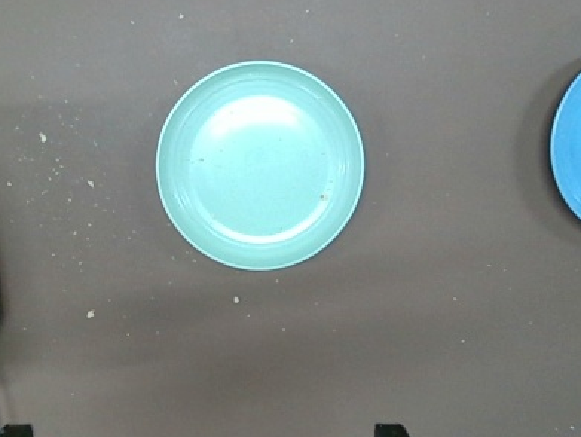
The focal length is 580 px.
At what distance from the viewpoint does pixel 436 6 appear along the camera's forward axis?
561 millimetres

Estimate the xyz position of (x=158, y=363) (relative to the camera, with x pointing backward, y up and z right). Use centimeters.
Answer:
(-58.9, -15.1, -13.8)

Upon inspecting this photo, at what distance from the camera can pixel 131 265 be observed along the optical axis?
0.57 meters

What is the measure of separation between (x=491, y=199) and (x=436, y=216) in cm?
5.6

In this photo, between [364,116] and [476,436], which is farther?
[476,436]

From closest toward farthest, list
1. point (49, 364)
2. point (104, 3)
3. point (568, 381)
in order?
point (104, 3), point (49, 364), point (568, 381)

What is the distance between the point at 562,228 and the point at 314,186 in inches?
9.94

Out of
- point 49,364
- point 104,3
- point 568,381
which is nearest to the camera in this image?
point 104,3

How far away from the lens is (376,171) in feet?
1.90

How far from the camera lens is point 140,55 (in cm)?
54.8

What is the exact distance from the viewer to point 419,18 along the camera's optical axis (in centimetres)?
56.2

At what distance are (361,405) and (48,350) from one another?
0.33 m

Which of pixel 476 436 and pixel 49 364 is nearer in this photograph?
pixel 49 364

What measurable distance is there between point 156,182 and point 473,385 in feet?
1.27

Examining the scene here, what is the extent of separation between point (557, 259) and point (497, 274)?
62 mm

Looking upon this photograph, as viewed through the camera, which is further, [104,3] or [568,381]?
[568,381]

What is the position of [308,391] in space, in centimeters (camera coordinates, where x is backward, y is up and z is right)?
(-60.4, -18.1, 1.8)

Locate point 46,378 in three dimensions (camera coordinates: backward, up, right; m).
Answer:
(-0.584, -0.168, -0.256)

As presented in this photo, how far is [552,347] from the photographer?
24.15 inches

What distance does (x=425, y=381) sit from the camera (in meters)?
0.61

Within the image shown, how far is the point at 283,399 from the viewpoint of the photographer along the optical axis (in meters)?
0.60

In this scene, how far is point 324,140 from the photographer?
0.56 m

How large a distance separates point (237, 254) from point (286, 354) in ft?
0.39
